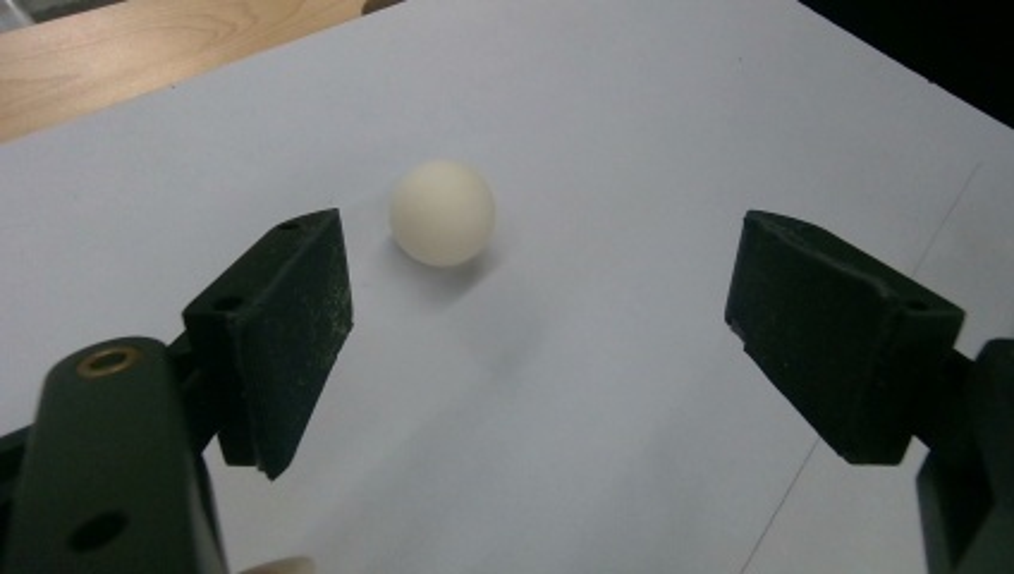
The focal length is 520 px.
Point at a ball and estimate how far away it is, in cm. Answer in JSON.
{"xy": [443, 214], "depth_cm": 18.2}
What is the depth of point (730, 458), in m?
0.187
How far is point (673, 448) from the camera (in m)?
0.185
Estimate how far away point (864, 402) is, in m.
0.076
